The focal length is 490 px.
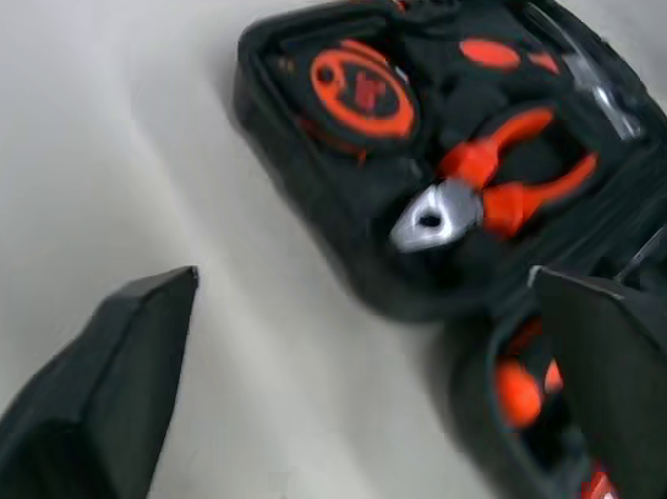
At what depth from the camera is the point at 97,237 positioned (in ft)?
0.51

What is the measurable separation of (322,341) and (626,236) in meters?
0.16

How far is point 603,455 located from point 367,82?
0.16m

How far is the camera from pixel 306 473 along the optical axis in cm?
14.7

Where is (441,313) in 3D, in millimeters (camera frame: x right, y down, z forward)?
(38, 23, 172)

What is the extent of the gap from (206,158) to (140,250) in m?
0.04

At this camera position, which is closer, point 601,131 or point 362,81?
point 362,81

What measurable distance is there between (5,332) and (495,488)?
0.16 m

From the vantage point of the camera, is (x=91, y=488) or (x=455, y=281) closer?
(x=91, y=488)

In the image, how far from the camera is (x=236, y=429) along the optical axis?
144 millimetres

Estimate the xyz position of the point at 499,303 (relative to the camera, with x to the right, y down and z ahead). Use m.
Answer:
(0.060, 0.020, 0.176)

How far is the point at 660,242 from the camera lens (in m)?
0.24

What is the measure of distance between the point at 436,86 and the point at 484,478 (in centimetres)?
16.3

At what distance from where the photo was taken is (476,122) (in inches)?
8.63

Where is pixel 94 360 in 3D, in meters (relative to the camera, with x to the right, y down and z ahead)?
(-0.032, 0.015, 0.064)

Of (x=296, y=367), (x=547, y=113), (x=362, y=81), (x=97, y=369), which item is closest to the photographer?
(x=97, y=369)

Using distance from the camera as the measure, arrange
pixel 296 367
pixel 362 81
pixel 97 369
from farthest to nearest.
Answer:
1. pixel 362 81
2. pixel 296 367
3. pixel 97 369

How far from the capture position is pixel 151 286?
0.08 m

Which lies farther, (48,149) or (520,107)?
(520,107)

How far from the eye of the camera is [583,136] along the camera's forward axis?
25.0cm

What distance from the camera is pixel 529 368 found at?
0.17m

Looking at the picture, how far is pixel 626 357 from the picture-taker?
0.238 ft

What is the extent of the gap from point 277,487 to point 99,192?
0.11 metres
